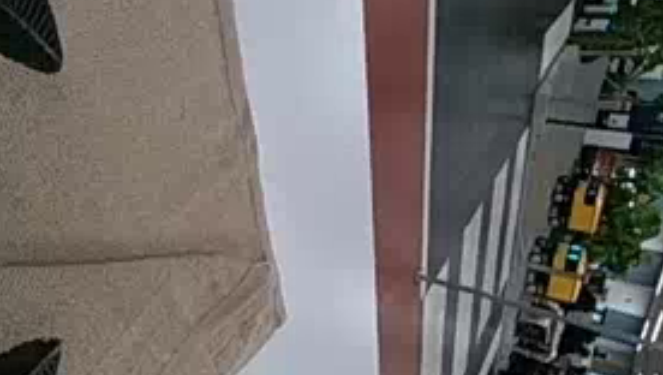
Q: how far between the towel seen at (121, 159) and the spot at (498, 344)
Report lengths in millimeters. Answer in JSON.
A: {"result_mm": 7967}
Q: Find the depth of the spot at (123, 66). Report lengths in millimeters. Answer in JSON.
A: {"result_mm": 256}
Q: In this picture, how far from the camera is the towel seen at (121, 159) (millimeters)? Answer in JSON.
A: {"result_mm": 265}
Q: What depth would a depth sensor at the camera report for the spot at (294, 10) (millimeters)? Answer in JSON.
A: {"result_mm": 379}
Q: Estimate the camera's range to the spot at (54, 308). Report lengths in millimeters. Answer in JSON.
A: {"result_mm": 240}
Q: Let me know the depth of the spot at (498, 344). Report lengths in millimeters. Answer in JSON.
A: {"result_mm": 7521}
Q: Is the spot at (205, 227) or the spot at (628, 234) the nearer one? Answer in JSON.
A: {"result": "spot at (205, 227)"}
